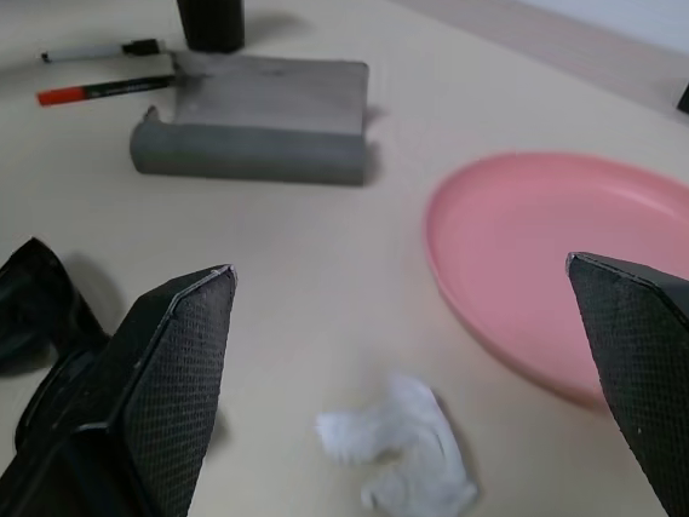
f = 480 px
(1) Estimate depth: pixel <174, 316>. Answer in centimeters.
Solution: 7.2 centimeters
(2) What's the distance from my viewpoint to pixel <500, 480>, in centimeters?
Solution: 17.6 centimeters
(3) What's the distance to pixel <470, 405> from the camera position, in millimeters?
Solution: 201 millimeters
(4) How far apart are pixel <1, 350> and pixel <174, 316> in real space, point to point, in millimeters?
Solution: 175 millimeters
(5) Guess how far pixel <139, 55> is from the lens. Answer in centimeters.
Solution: 49.1 centimeters
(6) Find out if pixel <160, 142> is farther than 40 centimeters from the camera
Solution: No
